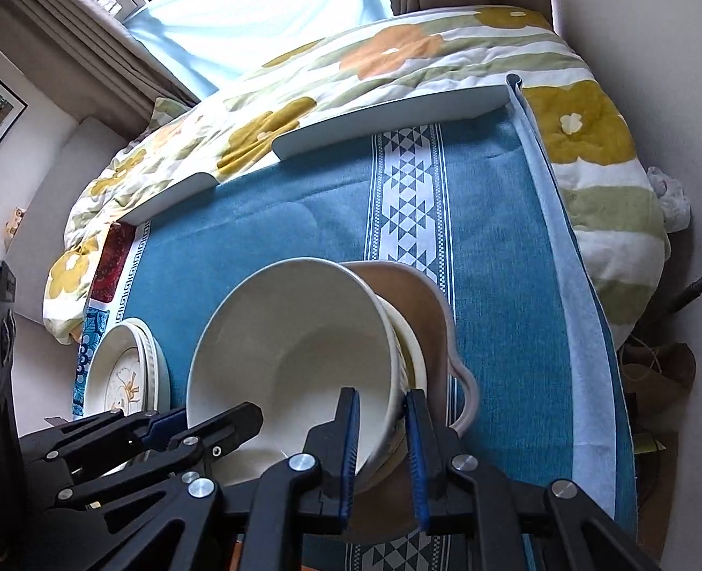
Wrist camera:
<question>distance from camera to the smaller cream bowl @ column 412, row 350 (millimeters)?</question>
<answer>145 millimetres.</answer>
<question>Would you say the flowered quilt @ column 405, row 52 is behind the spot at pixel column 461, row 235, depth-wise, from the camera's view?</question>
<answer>Yes.</answer>
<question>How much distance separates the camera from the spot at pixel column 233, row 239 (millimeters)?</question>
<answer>377 millimetres.</answer>
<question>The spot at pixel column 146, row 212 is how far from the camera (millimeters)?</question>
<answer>510 millimetres.</answer>
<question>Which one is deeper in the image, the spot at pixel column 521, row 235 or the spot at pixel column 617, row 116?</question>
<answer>The spot at pixel column 617, row 116.</answer>
